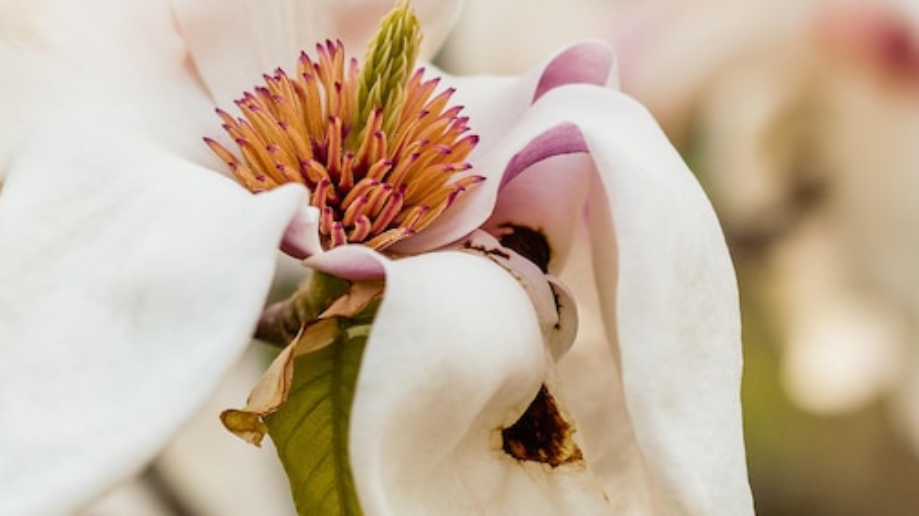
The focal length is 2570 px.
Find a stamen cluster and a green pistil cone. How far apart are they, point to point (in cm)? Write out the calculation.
Stamen cluster: at (350, 149), depth ≈ 22.6 cm
Green pistil cone: at (389, 66), depth ≈ 22.3 cm
Gap in the image plane ≈ 0.8 cm
Depth gap = 22.6 - 22.3 = 0.3 cm
Total distance = √(gap in the image plane² + depth gap²) = √(0.8² + 0.3²) = 0.9 cm
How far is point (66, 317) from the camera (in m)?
0.191
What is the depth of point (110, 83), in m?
0.217
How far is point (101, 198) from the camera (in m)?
0.199
